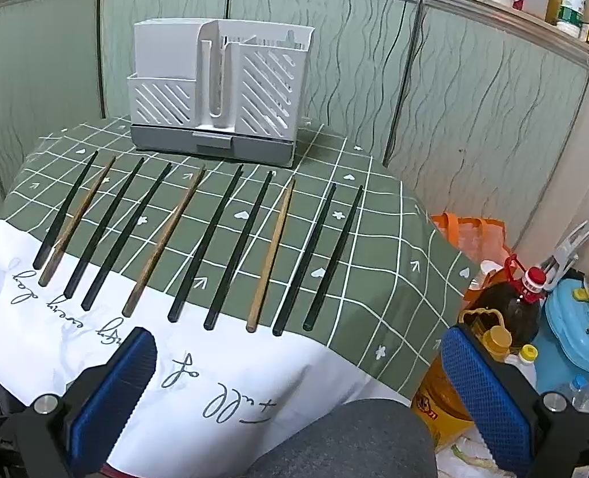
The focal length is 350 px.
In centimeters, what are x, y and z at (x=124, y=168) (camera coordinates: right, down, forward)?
(-22.6, -9.3, 42.2)

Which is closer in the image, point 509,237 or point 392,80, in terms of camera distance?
point 392,80

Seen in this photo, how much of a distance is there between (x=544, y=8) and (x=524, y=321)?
72.4 cm

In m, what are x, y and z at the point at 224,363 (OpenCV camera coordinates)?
(-0.051, 0.090, 0.240)

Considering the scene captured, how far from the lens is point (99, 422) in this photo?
2.62 inches

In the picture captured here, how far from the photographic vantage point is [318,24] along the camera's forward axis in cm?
69.1

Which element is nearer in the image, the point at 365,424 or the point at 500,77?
the point at 365,424

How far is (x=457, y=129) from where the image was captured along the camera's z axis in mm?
728

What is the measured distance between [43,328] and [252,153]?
1.080 feet

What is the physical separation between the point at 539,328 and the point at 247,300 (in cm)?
68.1

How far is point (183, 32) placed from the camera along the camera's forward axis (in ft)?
1.235

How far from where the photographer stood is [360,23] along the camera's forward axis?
66.4 centimetres

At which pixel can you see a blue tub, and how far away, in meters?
(584, 338), 0.518 meters

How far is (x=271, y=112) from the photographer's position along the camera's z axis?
16.58 inches

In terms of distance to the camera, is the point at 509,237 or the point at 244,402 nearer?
the point at 244,402

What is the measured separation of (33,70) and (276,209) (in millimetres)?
823

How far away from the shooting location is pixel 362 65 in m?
0.720

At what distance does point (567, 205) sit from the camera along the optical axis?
632 mm
